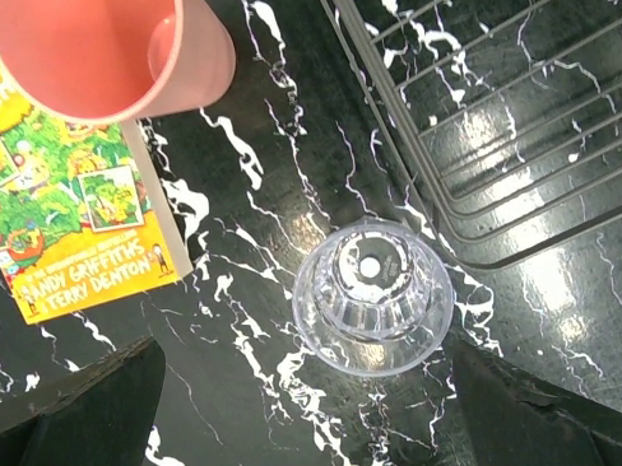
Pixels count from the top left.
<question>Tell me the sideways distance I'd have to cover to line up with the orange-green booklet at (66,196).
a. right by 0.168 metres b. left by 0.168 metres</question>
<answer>b</answer>
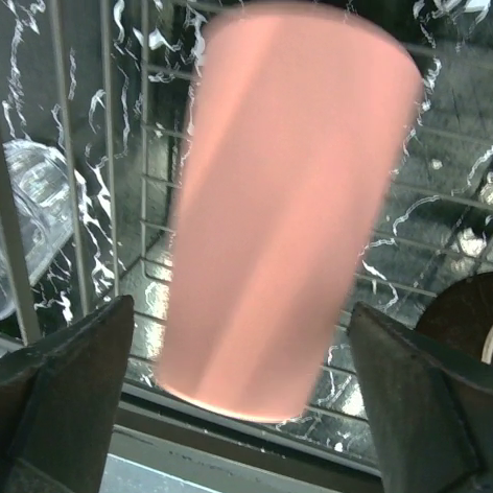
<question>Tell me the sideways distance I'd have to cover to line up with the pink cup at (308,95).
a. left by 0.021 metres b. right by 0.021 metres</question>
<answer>b</answer>
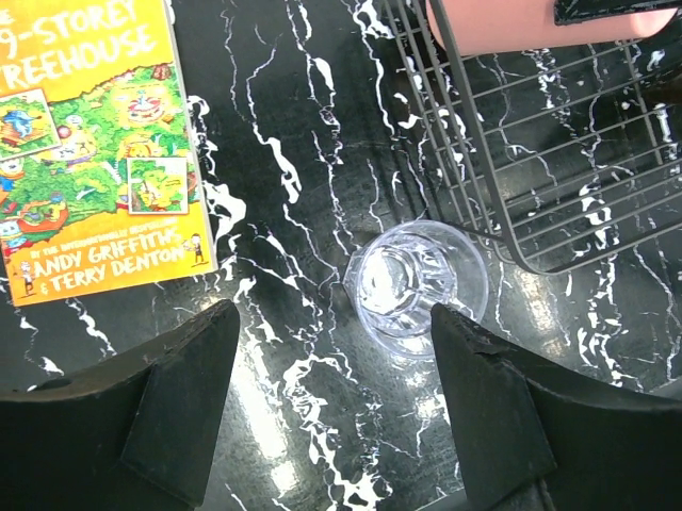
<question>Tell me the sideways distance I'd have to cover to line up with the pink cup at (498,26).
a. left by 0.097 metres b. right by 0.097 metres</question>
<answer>b</answer>
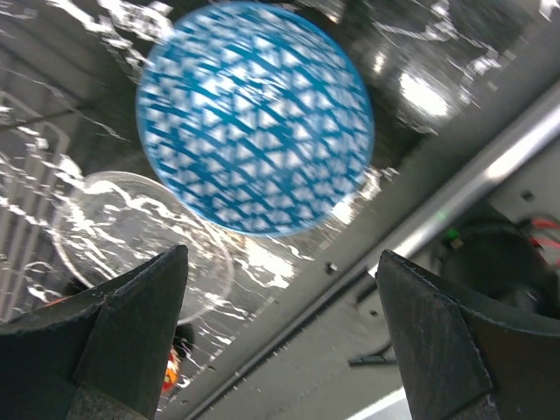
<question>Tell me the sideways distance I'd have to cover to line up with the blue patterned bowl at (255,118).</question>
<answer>Left by 0.015 metres</answer>
